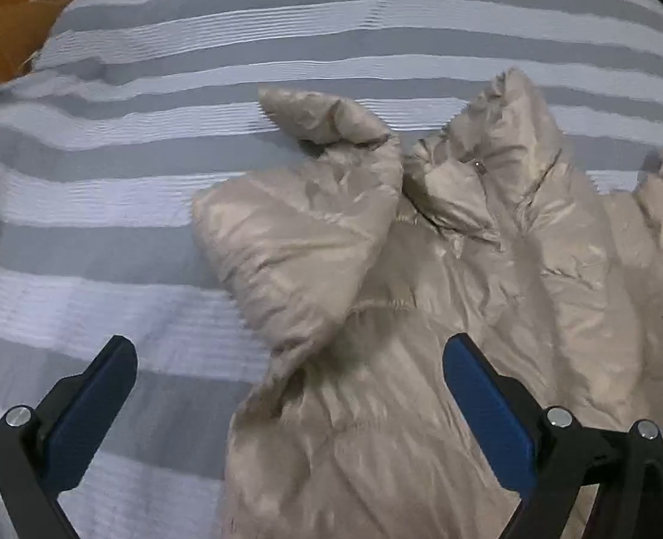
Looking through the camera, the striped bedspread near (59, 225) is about 382 mm away.
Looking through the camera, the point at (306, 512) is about 181 mm away.
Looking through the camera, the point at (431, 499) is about 183 mm away.
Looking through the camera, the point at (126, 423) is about 242 mm away.
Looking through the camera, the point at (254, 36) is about 673 mm away.
